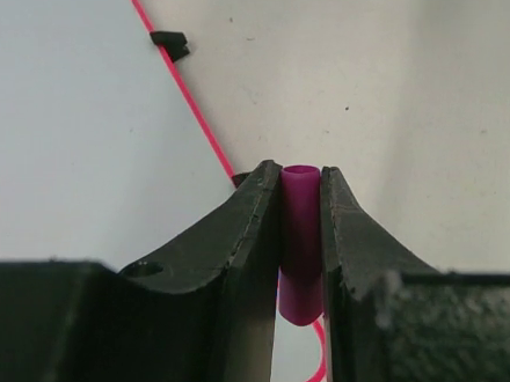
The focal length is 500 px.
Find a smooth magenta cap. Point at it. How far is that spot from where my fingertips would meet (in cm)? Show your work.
Where the fingertips would meet: at (300, 175), depth ~ 14.9 cm
Smooth magenta cap: at (299, 257), depth ~ 13.2 cm
Forward = object depth - fingertip depth = 13.2 - 14.9 = -1.7 cm
Right of the fingertips ~ 0.0 cm
Down from the fingertips ~ 2.0 cm
Straight-line distance = sqrt(forward**2 + right**2 + down**2) = sqrt((-1.7)**2 + 0.0**2 + 2.0**2) = 2.6 cm
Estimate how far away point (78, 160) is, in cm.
33.7
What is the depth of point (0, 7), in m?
0.38
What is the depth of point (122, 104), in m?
0.38
